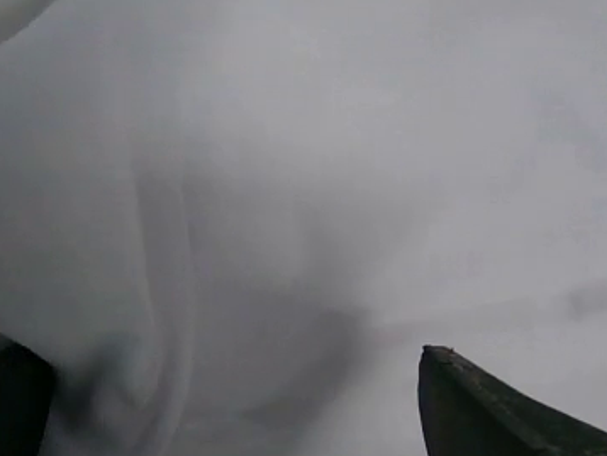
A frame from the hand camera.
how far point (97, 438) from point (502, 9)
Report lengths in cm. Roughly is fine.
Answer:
14 centimetres
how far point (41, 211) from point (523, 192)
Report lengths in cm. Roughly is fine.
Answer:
12 centimetres
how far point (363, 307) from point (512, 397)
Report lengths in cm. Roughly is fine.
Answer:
7 centimetres
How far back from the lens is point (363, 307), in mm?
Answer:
178 millimetres
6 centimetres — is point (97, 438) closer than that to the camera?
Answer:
nope
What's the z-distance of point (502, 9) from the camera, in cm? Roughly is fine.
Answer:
16 centimetres
